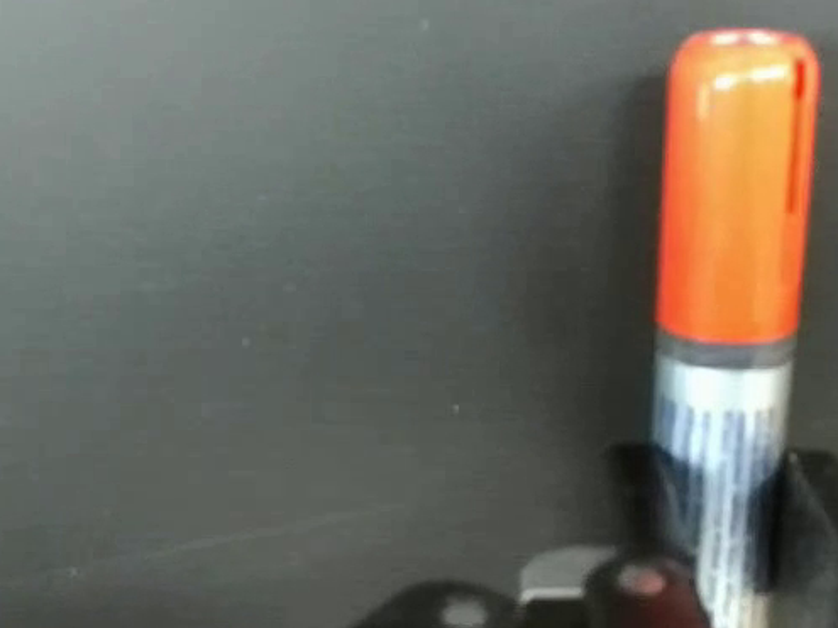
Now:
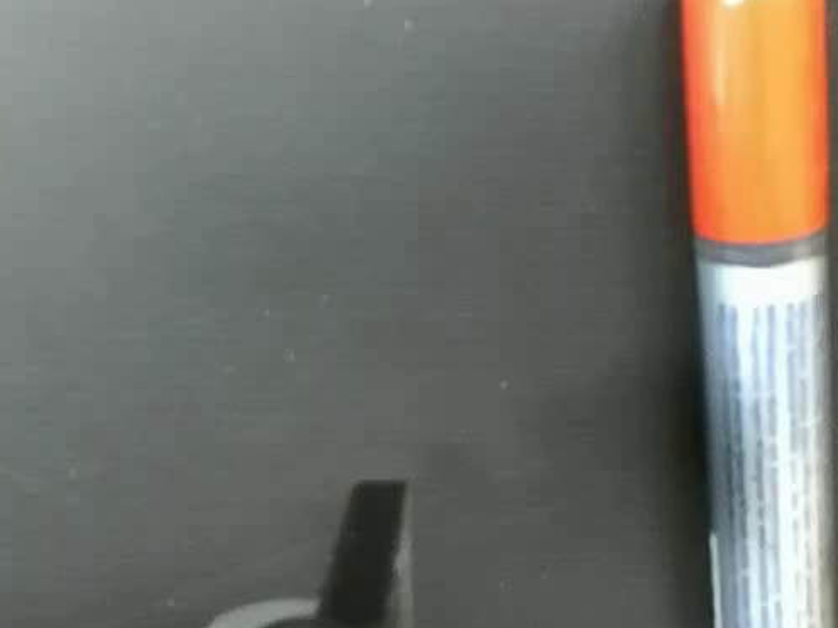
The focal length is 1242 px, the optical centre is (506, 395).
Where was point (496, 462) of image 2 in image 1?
[434, 485]
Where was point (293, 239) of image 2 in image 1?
[268, 222]
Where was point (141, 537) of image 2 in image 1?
[54, 500]
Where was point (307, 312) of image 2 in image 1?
[268, 299]
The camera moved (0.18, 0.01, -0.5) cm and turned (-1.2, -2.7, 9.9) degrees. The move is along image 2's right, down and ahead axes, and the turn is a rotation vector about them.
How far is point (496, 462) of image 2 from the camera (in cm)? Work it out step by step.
Match in image 1: (434, 485)
Lens distortion: small
Corrected for the turn = (434, 485) rotated by (1.2, 2.7, -9.9) degrees = (507, 465)
Shift in x = 507 - 496 = 11 px
Pixels from centre = 507 - 506 = 1 px
Depth = (focal length · move right - pixels from centre · move ahead) / shift = (1242 · 0.18 - 1 · (-0.5)) / 11 = (223.56 - (-0.5)) / 11 = 224.06 / 11 = 20.4 cm
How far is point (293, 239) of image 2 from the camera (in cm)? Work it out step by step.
Match in image 1: (268, 222)
Lens distortion: small
Corrected for the turn = (268, 222) rotated by (1.2, 2.7, -9.9) degrees = (299, 235)
Shift in x = 299 - 293 = 6 px, too small to triangulate
Depth ≈ 18.0 cm
